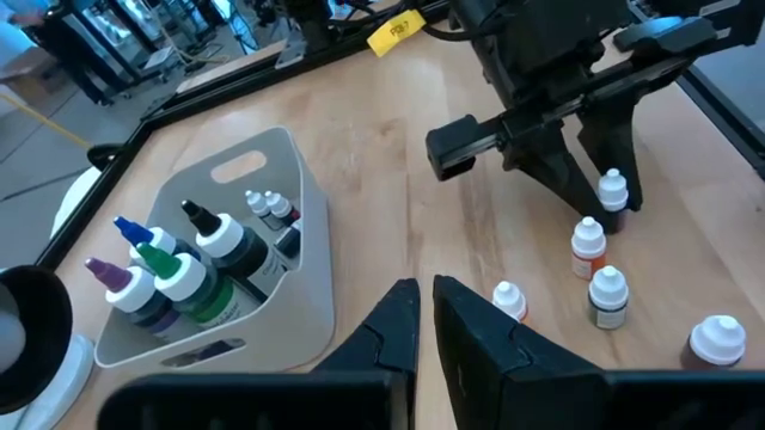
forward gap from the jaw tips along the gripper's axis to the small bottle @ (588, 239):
10.2 cm.
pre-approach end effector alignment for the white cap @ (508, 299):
5.6 cm to the right, 5.6 cm down.
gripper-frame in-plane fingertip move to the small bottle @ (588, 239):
10.3 cm to the right, 2.8 cm down.
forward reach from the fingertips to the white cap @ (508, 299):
8.4 cm.
